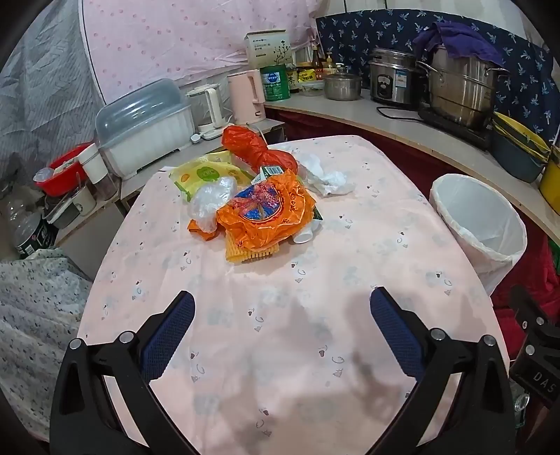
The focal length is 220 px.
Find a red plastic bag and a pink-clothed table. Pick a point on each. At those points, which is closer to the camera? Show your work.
Red plastic bag: at (259, 147), depth: about 38.1 cm
Pink-clothed table: at (280, 333), depth: about 22.1 cm
Compare the depths: 22.1 < 38.1
Closer to the camera: pink-clothed table
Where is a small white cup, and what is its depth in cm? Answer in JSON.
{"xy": [305, 236], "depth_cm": 29.1}
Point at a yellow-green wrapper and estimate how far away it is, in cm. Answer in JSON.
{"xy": [203, 175], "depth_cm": 39.9}
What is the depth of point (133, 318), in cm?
24.9
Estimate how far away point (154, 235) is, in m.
0.379
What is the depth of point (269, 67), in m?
0.791
